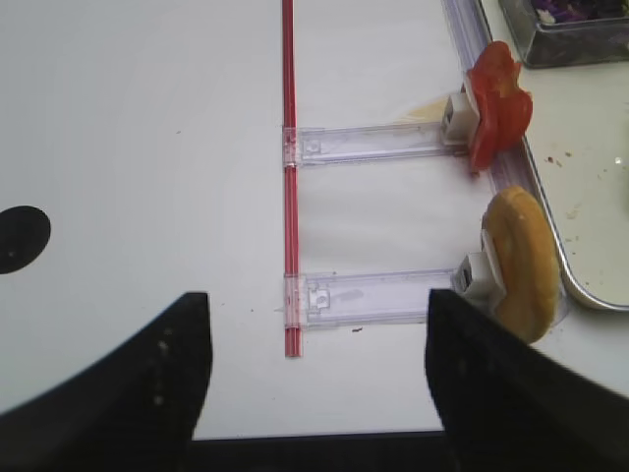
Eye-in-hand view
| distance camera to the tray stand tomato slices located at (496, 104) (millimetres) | 366 |
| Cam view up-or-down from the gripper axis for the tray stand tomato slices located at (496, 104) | up |
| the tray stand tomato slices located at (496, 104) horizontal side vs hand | right |
